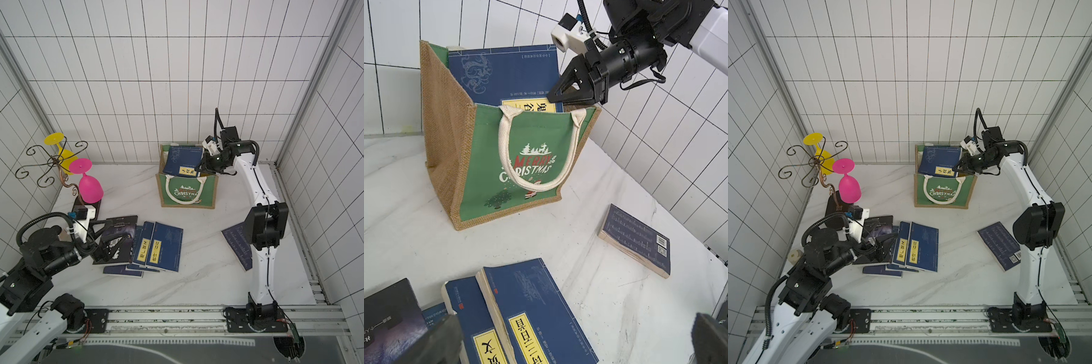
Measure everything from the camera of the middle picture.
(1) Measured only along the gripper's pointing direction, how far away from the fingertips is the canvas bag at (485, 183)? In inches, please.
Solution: 11.9
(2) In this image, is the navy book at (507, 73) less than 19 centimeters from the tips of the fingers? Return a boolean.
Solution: False
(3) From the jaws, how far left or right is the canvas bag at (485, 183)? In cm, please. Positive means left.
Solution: +14.5
